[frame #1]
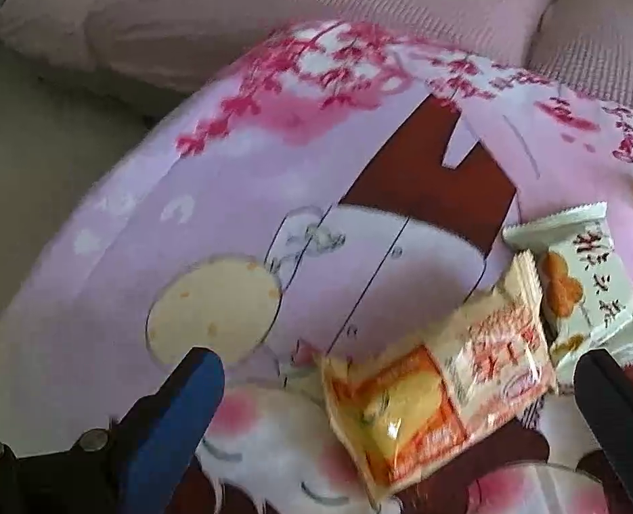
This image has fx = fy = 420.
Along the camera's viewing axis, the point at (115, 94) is 71.6 cm out.
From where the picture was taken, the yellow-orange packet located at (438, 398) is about 13.7 cm away.
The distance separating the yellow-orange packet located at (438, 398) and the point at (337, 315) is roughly 6.1 cm.
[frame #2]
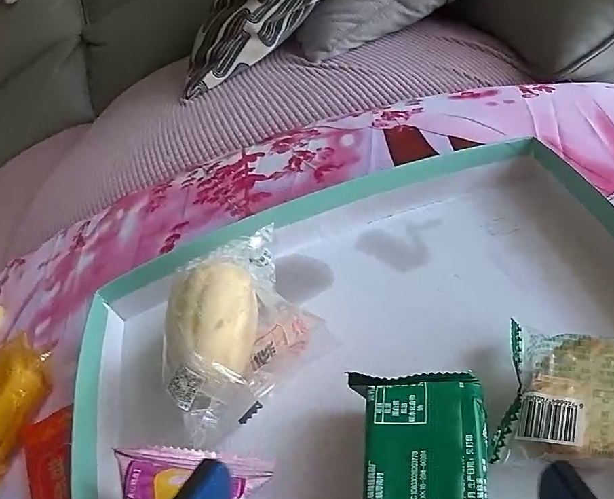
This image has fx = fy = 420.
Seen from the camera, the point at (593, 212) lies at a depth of 18.9 cm.
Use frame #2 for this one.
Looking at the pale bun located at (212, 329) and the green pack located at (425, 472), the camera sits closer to the green pack.
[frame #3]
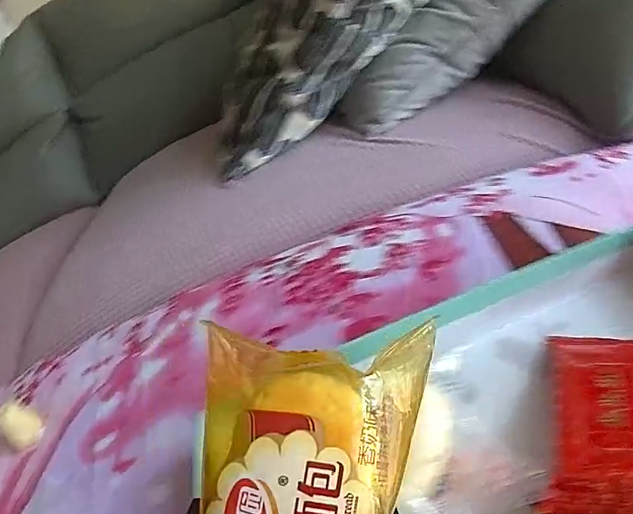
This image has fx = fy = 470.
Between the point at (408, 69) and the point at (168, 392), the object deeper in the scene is the point at (408, 69).
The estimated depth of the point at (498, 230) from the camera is 32.1 cm.
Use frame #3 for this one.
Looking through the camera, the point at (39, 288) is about 67.0 cm away.
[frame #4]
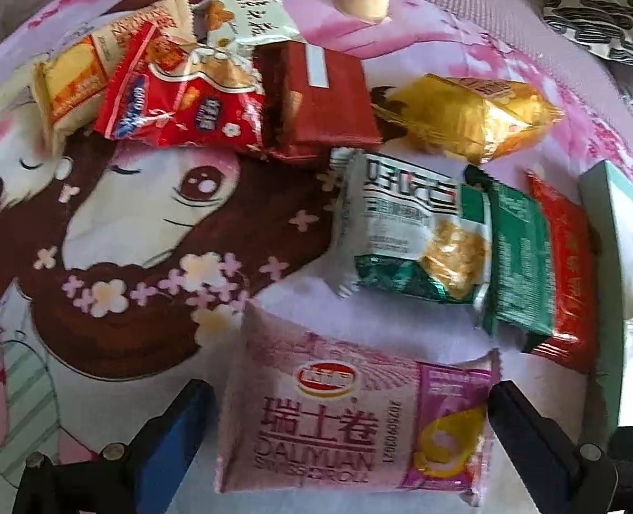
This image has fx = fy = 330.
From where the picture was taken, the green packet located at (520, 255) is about 12.1 cm away.
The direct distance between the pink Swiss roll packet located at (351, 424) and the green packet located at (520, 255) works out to 10.1 cm.
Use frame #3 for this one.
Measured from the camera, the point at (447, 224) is 34.6 cm away.
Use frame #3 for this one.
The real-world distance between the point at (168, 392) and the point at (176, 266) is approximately 18.1 cm.
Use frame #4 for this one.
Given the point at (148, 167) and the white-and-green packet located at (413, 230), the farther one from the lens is the point at (148, 167).
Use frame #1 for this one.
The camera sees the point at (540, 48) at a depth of 35.8 cm.
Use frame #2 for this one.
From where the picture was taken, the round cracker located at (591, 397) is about 11.8 cm away.
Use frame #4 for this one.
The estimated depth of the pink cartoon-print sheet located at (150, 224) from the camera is 12.7 cm.
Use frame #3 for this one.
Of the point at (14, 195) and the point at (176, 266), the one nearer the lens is the point at (176, 266).
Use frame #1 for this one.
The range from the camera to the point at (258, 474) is 15.6 cm.
